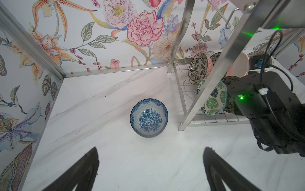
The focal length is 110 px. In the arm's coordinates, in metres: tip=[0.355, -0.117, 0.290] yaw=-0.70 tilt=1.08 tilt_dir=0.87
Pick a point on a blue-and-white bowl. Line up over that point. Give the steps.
Blue-and-white bowl: pixel (149, 118)
Spot straight below the gripper: (150, 167)
Offset right in the picture ~ -0.005 m
Offset up in the picture ~ 0.133 m
Picture right, in the arm's axes = (cos(yaw), sin(yaw)) = (cos(-0.70), sin(-0.70)) = (0.765, -0.644)
Picture up, in the arm's axes = (-sin(yaw), cos(yaw)) = (0.644, 0.765)
Move = offset right * picture right + offset up * picture up = -0.005 * (0.765, -0.644) + 0.133 * (0.644, 0.765) = (0.082, 0.105) m
Goal = tip + move = (0.355, -0.117) + (0.082, 0.105) = (0.437, -0.012) m
Distance to move = sqrt(0.082**2 + 0.105**2) = 0.133 m
Lined up before moving (within 0.02 m)? 0.133 >= 0.02, so no
